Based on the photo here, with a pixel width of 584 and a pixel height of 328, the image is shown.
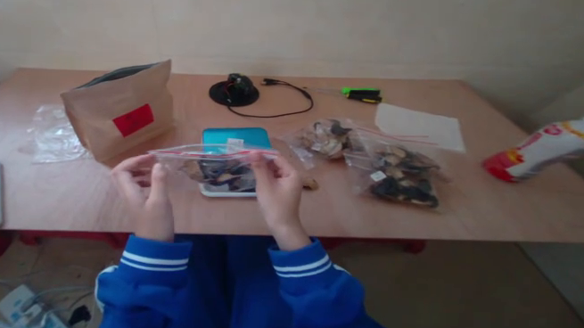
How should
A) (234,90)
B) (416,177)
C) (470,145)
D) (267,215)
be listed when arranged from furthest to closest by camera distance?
1. (470,145)
2. (234,90)
3. (416,177)
4. (267,215)

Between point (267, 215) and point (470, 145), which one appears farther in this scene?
point (470, 145)

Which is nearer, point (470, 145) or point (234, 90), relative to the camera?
point (234, 90)

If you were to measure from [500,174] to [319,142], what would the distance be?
0.321m

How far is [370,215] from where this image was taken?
0.536 metres

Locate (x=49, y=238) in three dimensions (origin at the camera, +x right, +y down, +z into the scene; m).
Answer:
(-0.789, 0.340, 0.885)

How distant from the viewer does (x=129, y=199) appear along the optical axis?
29.6 cm

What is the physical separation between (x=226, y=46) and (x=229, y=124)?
0.263m

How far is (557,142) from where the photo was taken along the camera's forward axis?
540mm

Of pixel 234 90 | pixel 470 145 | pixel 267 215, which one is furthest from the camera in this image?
pixel 470 145

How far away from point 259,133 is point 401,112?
36.8 centimetres

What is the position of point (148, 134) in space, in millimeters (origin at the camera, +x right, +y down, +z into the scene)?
(-267, -65, 495)

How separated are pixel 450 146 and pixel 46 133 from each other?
0.826 m

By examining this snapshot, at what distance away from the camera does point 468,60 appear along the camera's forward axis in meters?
0.795

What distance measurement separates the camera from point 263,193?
35.6cm

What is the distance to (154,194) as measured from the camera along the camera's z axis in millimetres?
306

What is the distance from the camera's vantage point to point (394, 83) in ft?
2.649

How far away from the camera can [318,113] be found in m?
0.679

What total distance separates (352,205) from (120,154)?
0.415 m

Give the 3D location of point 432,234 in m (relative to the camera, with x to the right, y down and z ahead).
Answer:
(0.199, 0.130, 0.546)

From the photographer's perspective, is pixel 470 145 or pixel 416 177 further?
pixel 470 145

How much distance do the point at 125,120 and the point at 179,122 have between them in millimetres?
185

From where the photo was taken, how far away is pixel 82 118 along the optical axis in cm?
35.5
